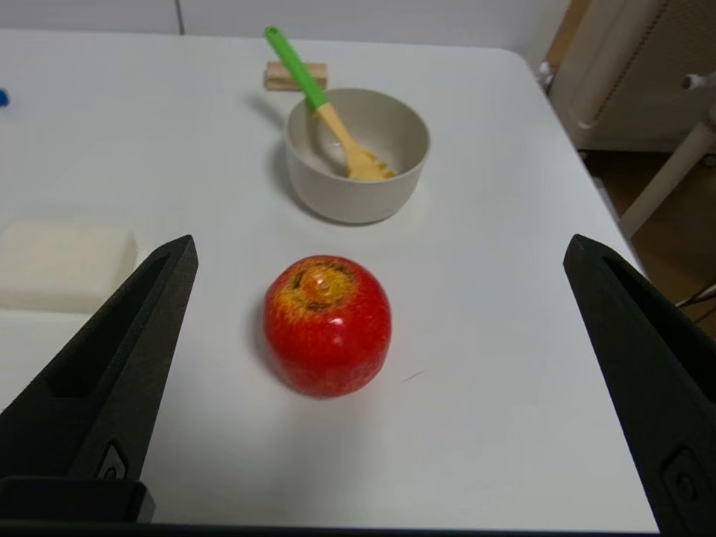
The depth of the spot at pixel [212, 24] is 0.55 meters.
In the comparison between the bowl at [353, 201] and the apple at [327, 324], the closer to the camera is the apple.
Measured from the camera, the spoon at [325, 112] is 0.39 meters away.
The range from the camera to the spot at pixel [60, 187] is 0.38 meters.
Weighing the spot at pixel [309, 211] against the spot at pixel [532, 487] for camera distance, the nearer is the spot at pixel [532, 487].
